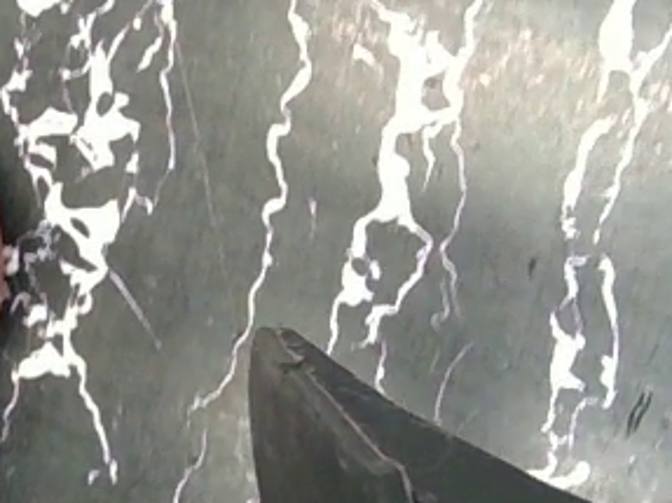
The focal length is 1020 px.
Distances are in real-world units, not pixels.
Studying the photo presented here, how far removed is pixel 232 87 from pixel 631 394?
15.2cm

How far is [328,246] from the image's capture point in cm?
33.5

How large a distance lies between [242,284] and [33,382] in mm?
83

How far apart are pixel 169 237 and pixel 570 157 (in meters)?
0.126

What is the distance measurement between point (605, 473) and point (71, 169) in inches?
7.60

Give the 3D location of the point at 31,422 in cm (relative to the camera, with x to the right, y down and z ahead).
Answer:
(-10.8, 6.1, 34.9)

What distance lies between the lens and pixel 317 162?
13.10 inches

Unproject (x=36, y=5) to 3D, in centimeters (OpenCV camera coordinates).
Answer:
(-10.2, -8.5, 33.6)

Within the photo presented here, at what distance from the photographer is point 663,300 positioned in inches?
12.91

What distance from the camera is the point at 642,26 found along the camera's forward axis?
32.2cm

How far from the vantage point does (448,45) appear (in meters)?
0.326

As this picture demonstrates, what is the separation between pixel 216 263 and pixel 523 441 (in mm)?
109

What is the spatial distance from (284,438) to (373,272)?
210 mm

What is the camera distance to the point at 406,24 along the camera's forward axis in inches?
12.87

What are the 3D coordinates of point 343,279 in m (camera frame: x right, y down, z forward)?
(0.001, 0.009, 0.336)

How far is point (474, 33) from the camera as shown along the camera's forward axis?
1.068 ft

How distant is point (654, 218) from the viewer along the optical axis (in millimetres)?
326

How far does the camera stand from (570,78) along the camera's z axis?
0.325 metres
